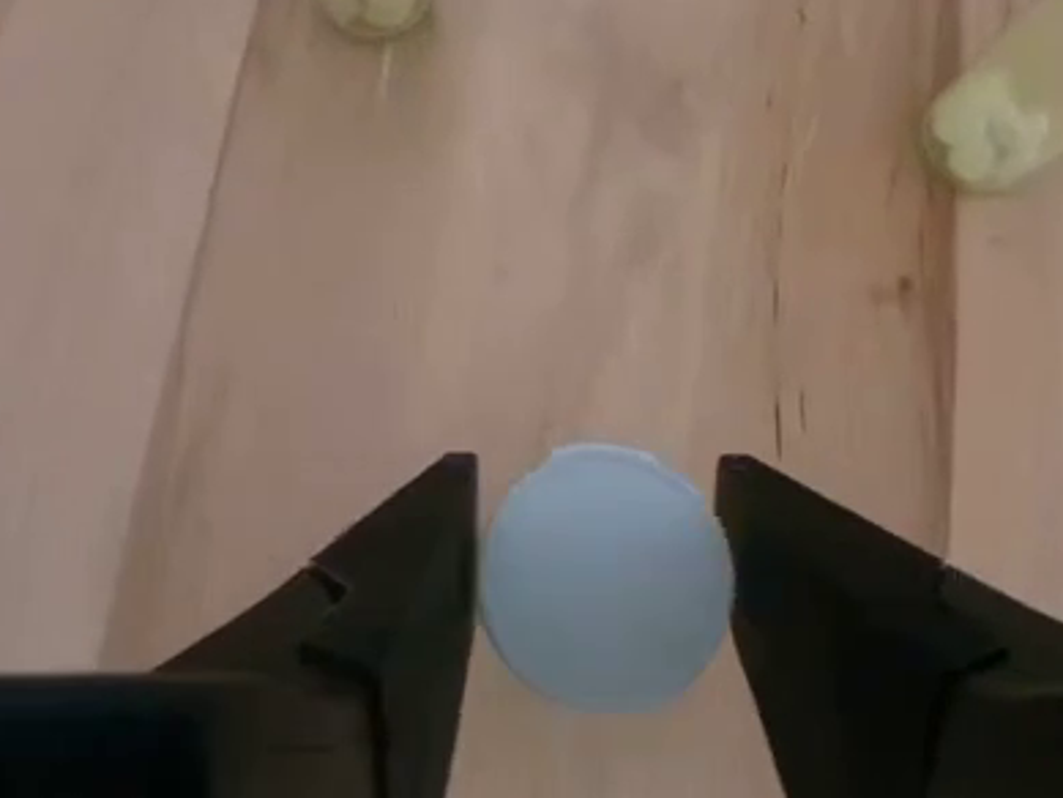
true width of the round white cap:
1.0 inches.
